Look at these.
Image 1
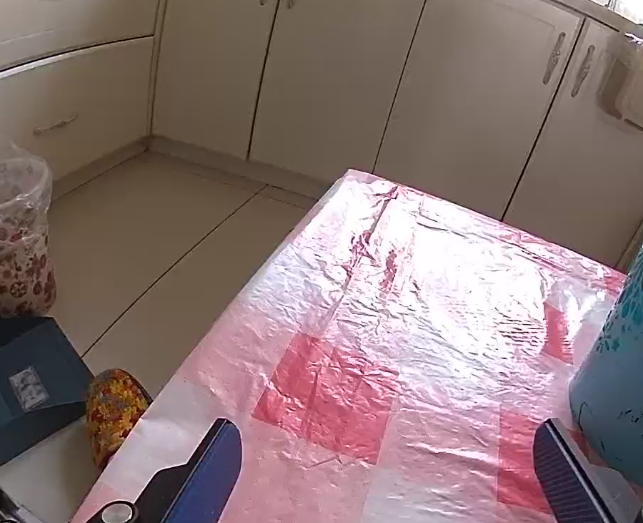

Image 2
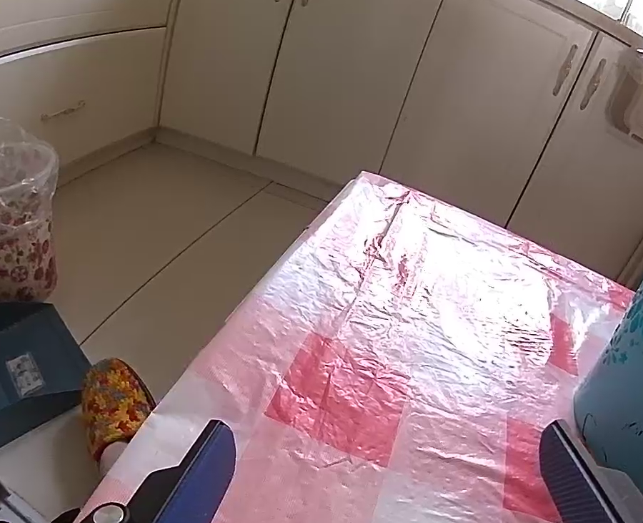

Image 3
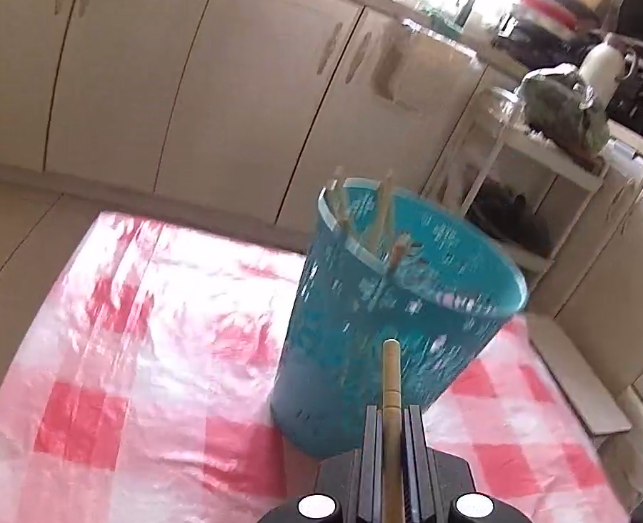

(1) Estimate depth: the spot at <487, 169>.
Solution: 97.7 cm.
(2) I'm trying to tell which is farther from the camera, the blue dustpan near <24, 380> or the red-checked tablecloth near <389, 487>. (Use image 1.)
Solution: The blue dustpan.
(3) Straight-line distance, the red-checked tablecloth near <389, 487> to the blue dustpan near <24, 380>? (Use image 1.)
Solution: 69.5 cm.
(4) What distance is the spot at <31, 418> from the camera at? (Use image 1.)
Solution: 51.0 cm.
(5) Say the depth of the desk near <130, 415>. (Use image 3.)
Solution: 25.5 cm.
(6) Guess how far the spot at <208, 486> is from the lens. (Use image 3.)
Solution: 23.5 cm.
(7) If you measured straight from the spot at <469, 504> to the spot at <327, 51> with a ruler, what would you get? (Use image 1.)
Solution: 109.7 cm.
